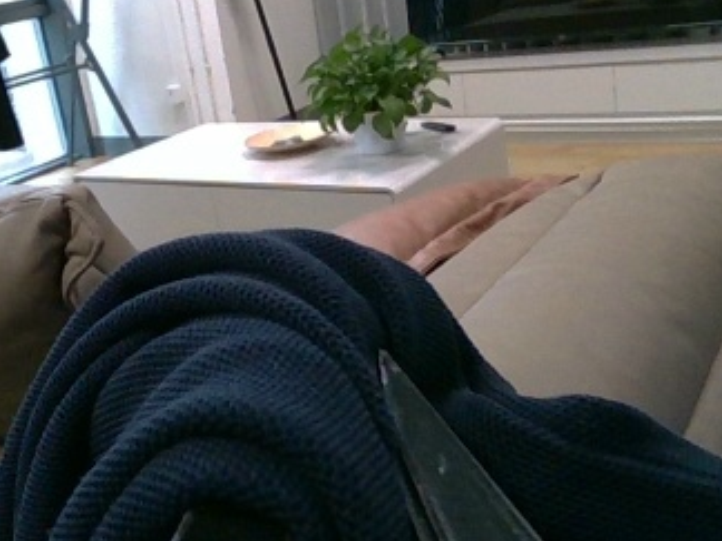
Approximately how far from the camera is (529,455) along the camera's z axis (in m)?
0.114

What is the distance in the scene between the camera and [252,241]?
10.4cm

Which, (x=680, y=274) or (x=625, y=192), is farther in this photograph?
(x=625, y=192)

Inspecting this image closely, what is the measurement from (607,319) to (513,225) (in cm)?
35.1

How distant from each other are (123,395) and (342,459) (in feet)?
0.092

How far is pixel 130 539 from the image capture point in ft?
0.230

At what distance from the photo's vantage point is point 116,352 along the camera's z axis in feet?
0.309

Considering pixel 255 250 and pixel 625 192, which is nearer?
pixel 255 250

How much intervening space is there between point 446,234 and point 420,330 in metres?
1.043

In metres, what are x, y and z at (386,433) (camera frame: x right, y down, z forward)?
(0.002, 0.014, 0.082)

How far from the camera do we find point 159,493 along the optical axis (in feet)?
0.230

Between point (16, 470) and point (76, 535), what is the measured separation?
0.032m

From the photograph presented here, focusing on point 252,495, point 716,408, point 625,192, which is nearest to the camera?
point 252,495

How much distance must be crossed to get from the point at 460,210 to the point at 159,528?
3.908 ft

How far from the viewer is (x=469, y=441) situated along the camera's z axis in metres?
0.114

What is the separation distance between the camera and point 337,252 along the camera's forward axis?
113 millimetres

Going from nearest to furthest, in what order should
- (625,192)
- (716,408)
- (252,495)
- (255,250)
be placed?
(252,495) < (255,250) < (716,408) < (625,192)

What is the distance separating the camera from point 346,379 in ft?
0.278

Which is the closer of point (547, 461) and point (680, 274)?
point (547, 461)

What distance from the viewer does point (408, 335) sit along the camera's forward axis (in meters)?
0.114

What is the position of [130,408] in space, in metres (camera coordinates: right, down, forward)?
(-0.023, 0.014, 0.089)

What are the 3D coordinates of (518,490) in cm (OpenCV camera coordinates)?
(1.9, 2.6, 11.3)

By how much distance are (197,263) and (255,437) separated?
3.3cm
